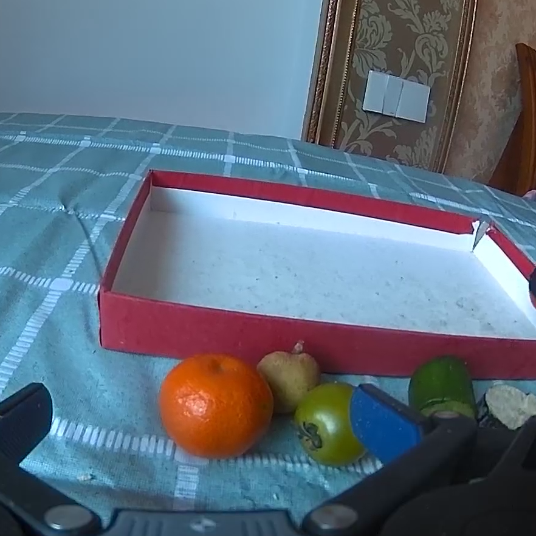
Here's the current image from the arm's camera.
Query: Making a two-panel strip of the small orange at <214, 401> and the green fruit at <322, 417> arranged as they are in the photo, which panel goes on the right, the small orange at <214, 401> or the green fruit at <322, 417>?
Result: The green fruit
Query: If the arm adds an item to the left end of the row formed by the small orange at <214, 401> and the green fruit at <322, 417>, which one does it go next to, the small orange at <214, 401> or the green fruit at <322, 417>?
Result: The small orange
